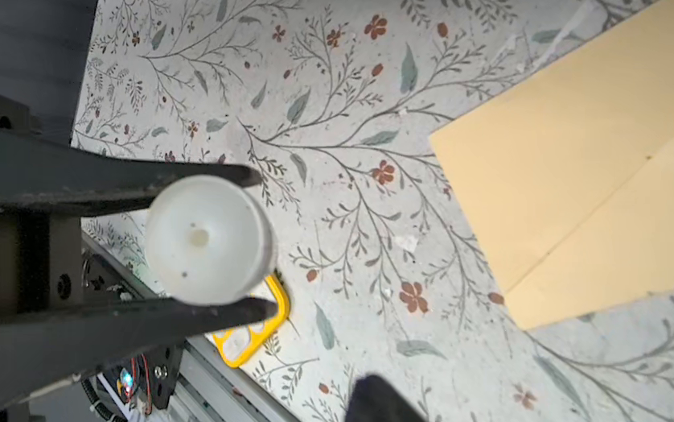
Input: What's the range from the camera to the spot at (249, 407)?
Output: 47.3cm
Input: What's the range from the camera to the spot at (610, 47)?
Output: 32.0cm
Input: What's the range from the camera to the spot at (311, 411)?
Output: 43.3cm
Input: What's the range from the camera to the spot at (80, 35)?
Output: 73.5cm
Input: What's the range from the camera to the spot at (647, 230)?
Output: 31.6cm
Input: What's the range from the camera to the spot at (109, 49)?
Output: 63.5cm
